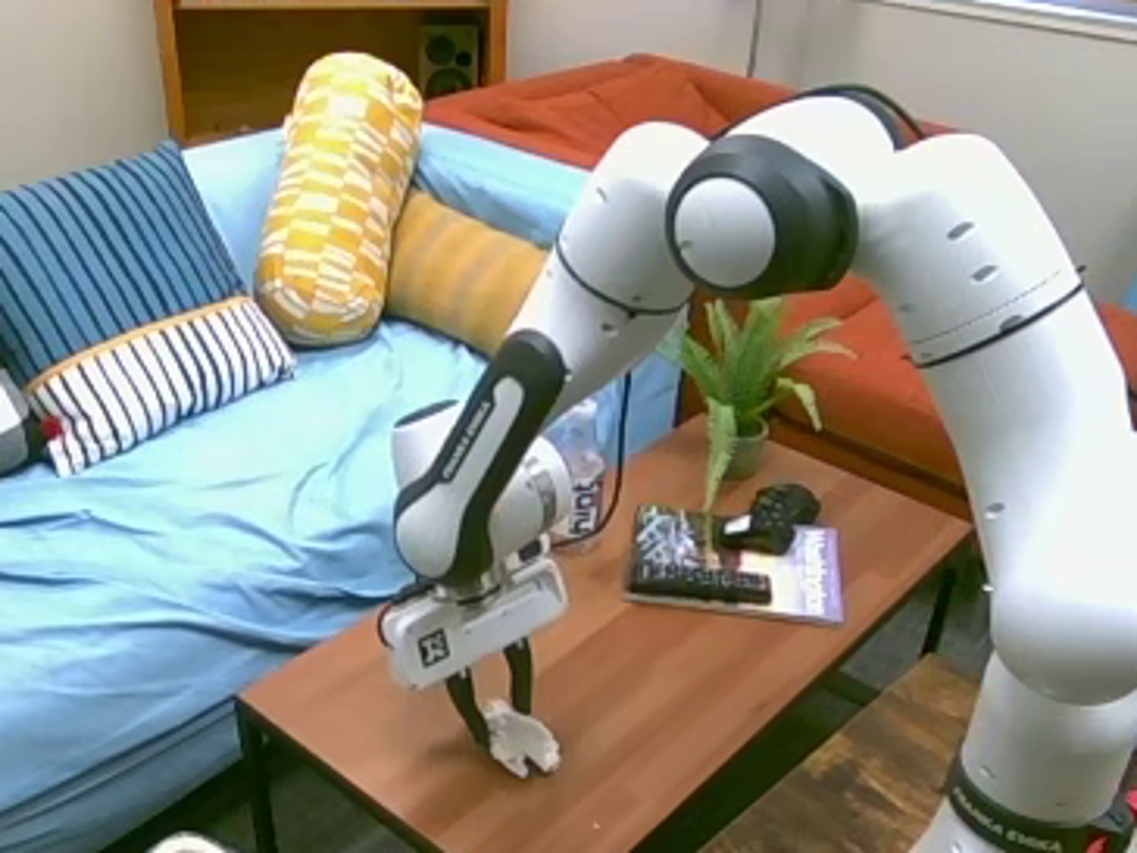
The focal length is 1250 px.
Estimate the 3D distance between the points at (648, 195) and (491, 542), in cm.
31.2
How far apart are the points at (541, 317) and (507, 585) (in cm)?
35.2
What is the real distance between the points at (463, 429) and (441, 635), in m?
0.275
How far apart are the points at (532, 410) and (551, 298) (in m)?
0.085
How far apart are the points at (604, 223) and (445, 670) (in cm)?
48.3
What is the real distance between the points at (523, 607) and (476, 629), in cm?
5.7
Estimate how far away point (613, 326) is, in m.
0.926
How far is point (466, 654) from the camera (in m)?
1.215
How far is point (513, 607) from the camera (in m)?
1.237
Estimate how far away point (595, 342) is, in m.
0.931
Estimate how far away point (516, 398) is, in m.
0.954
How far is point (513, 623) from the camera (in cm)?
124.0
